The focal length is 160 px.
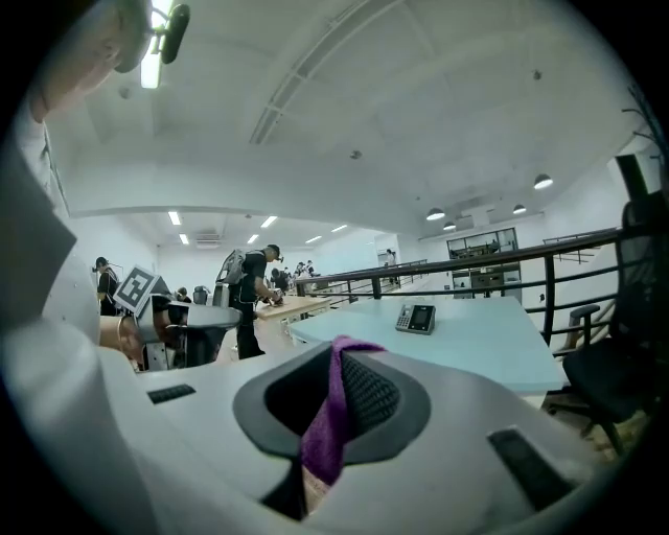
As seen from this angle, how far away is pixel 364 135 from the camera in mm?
2057

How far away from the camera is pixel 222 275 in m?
1.50

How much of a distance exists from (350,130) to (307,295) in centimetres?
261.4

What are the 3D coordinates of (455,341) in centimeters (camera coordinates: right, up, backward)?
(43.0, -27.9, -45.3)

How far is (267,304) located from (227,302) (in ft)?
1.95

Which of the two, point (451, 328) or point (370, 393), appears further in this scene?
point (451, 328)

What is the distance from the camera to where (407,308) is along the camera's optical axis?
64.6cm

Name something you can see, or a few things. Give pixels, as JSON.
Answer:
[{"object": "cloth", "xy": [327, 417]}]

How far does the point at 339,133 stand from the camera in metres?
1.96

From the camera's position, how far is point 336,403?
0.296 feet

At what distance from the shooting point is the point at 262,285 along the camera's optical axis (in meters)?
1.63

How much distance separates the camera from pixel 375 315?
0.93m

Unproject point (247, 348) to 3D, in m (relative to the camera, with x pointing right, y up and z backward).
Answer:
(-0.922, -0.885, -1.401)

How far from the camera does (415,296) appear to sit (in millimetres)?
1091

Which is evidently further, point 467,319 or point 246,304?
point 246,304

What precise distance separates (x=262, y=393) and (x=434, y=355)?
56.0 centimetres

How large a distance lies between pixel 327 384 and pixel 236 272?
167.1 cm

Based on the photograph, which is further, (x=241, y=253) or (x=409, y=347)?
(x=241, y=253)
